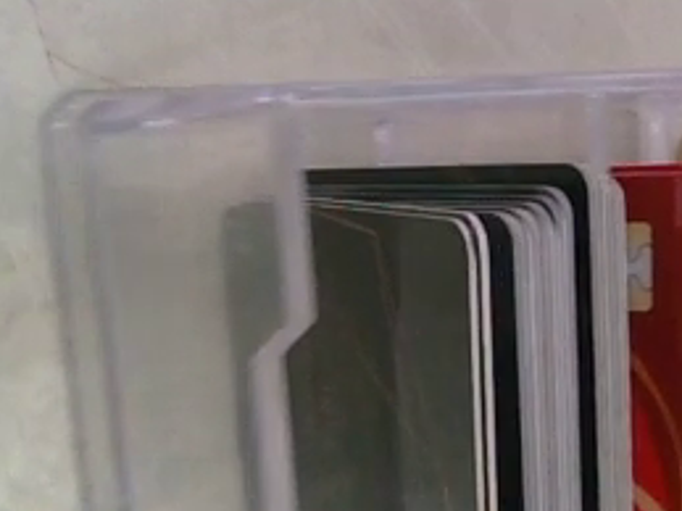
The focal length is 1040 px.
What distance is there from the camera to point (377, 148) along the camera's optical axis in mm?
155

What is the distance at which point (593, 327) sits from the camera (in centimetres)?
10.8

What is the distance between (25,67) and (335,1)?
43mm

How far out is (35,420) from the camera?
5.59 inches

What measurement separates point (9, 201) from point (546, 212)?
0.07m

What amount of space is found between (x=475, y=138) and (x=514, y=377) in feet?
0.23

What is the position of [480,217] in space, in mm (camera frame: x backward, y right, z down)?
(-97, 13, -4)

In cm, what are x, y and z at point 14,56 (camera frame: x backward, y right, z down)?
(-13.8, -4.1, -2.5)

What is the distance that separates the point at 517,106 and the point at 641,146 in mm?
25

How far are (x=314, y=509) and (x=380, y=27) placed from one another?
0.07 m

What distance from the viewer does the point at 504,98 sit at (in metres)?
0.16

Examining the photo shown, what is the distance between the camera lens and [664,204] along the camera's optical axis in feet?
0.41

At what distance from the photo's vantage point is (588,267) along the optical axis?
108 mm

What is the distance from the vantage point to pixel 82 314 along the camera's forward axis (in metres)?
0.14

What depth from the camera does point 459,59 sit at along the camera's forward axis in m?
0.16

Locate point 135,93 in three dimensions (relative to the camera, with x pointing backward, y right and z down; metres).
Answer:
(-0.143, -0.027, -0.022)

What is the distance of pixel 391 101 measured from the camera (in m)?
0.16

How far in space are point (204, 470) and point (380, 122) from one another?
0.06 m
